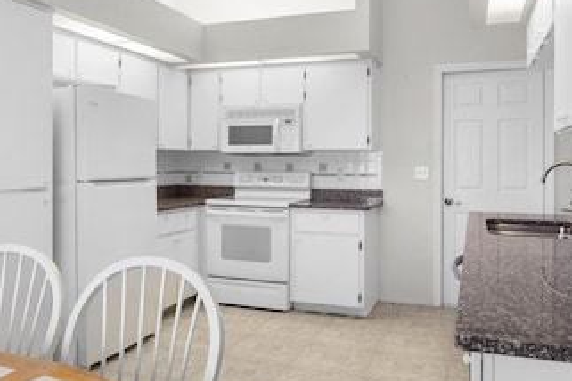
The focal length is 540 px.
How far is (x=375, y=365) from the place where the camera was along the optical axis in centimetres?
329

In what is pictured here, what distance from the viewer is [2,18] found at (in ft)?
8.43

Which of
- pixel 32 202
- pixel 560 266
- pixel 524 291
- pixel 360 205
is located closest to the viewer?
pixel 524 291

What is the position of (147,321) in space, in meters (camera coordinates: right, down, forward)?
(-0.95, 0.88, 3.69)

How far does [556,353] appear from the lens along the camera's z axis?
1.08m

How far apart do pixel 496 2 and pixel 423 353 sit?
89.3 inches

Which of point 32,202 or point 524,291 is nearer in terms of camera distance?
point 524,291

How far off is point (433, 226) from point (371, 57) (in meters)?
1.48

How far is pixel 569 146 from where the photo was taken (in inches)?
160

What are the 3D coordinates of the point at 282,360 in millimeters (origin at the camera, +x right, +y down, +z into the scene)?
(-27, 1031, 3374)

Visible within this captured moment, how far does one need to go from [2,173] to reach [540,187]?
3.75 m

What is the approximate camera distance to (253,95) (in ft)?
15.2

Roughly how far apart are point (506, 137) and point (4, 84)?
11.8 ft

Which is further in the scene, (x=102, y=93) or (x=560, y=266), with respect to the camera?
(x=102, y=93)

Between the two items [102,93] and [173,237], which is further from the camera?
[173,237]

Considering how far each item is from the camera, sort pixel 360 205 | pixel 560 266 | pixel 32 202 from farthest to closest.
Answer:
1. pixel 360 205
2. pixel 32 202
3. pixel 560 266

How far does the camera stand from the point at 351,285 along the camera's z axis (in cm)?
424

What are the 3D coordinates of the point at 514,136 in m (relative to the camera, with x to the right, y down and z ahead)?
(1.81, -0.44, 4.33)

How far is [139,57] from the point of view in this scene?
4.15m

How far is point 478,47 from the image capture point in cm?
430

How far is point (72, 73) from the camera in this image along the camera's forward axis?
344 centimetres

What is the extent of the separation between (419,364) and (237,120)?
7.81ft

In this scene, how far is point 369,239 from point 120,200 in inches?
79.6
